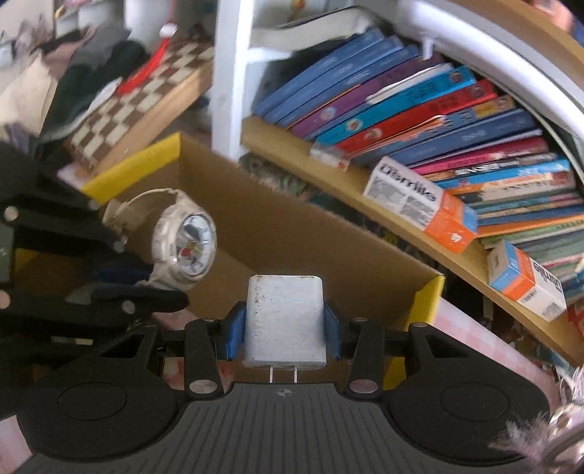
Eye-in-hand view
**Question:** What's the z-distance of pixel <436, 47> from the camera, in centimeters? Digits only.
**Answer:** 19.3

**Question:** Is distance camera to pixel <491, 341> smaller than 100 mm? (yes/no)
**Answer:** no

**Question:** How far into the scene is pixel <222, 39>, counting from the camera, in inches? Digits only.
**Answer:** 10.2

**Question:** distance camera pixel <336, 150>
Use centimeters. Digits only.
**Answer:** 35.8

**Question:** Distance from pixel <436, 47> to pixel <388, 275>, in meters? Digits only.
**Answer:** 0.239

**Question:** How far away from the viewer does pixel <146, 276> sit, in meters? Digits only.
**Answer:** 0.134

